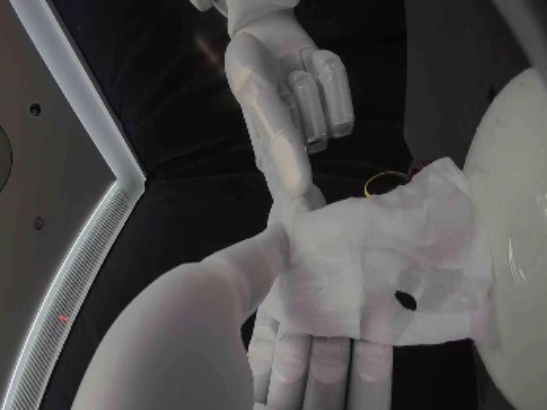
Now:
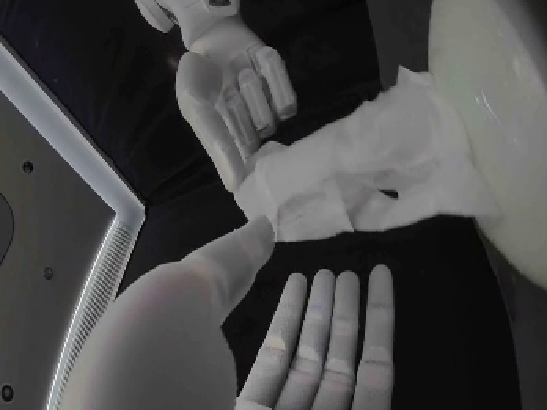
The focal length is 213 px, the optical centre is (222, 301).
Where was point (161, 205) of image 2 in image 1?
[162, 181]
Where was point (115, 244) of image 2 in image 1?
[110, 209]
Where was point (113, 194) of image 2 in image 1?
[117, 158]
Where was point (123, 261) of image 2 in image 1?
[115, 228]
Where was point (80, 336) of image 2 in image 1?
[62, 294]
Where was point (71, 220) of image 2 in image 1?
[70, 175]
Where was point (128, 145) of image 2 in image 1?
[140, 113]
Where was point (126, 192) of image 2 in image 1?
[130, 160]
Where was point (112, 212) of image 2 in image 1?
[112, 177]
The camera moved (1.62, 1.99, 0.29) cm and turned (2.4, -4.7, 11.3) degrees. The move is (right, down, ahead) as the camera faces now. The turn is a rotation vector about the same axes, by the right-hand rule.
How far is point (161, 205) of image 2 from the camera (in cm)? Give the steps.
In image 1: (162, 181)
Lens distortion: too large to triangulate
Depth: about 140.1 cm
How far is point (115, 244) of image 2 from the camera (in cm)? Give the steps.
In image 1: (110, 209)
Lens distortion: too large to triangulate
Depth: about 130.0 cm
